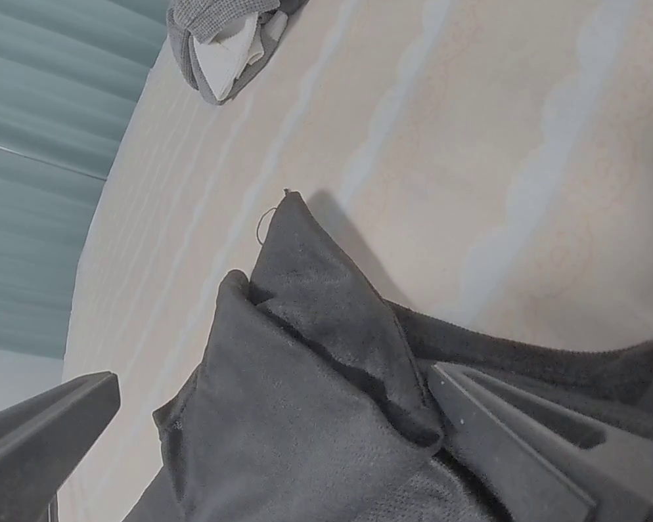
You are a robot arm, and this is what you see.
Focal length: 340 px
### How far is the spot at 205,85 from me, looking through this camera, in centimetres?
29.5 cm

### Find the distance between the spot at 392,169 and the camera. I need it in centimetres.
14.3 cm

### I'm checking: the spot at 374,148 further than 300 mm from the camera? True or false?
false

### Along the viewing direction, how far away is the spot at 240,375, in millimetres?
152 mm

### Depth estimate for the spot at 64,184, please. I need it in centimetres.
131.3 cm

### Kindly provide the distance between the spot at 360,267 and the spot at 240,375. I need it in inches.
2.9 in

